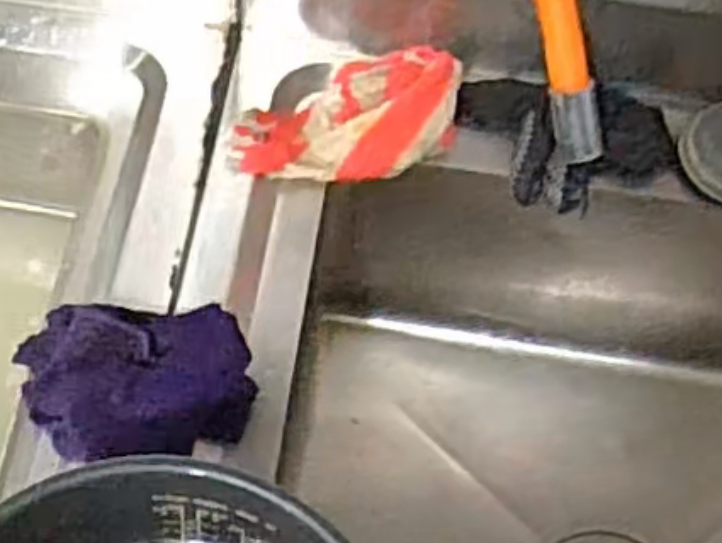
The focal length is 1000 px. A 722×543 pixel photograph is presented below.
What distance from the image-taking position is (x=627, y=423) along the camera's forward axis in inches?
32.95

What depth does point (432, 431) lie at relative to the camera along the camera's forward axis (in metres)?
0.806

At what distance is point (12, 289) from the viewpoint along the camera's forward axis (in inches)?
28.65

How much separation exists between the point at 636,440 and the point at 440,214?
0.811ft

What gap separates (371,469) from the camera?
2.480 feet

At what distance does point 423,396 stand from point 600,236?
0.607 feet

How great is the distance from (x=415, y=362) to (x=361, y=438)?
92 mm

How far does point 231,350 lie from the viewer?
54.1 centimetres

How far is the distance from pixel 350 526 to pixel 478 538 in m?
0.093

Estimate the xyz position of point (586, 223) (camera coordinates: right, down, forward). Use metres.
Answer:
(0.160, -0.032, 0.752)

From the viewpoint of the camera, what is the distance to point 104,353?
0.524 meters

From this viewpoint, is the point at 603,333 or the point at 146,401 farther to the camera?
the point at 603,333

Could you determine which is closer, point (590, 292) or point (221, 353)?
point (221, 353)

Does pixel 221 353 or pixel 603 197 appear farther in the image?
pixel 603 197

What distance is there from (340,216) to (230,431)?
29.3 centimetres

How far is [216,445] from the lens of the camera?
1.788ft

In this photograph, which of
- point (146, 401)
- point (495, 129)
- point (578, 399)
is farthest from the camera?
point (578, 399)

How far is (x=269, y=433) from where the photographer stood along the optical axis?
22.01 inches

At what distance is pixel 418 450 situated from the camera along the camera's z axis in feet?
2.510

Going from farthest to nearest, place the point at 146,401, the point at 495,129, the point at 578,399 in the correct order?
the point at 578,399 → the point at 495,129 → the point at 146,401

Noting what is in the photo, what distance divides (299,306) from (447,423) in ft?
0.840

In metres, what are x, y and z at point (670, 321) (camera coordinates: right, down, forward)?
(0.227, 0.040, 0.775)

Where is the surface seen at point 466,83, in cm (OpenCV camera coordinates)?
(7.0, -12.6, 72.7)
